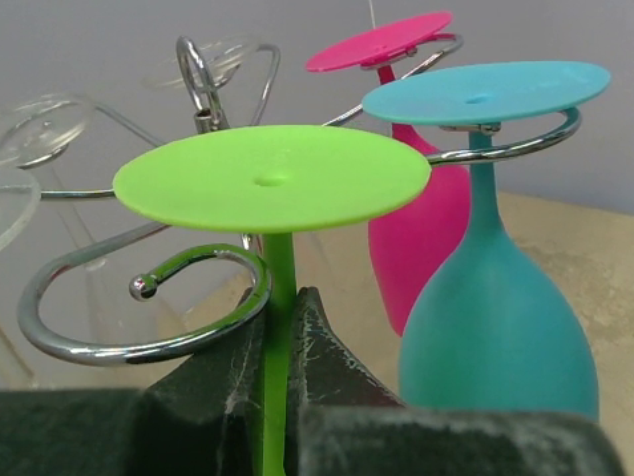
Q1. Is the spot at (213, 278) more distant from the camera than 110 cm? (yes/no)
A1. no

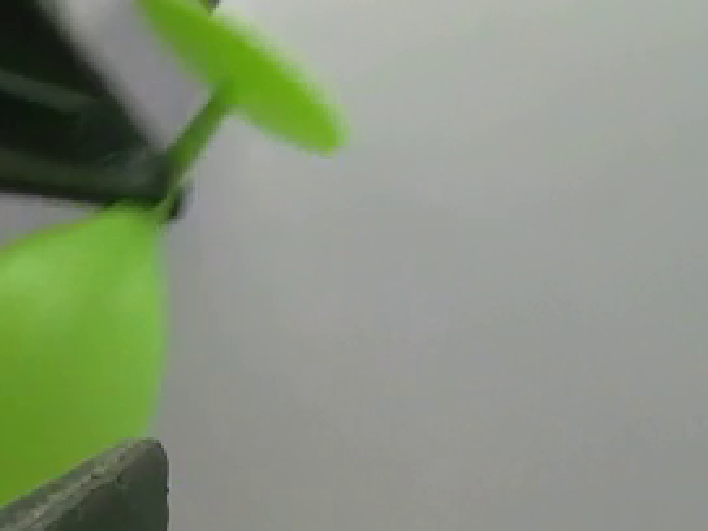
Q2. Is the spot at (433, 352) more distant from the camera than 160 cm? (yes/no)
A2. no

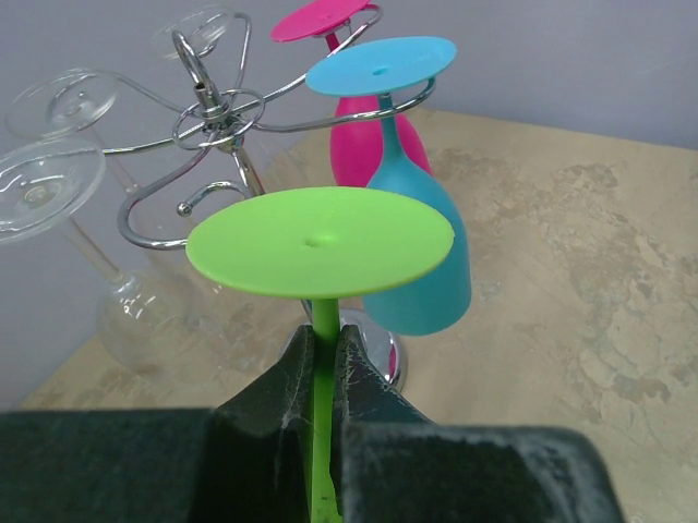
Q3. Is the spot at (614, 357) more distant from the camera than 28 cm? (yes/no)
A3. yes

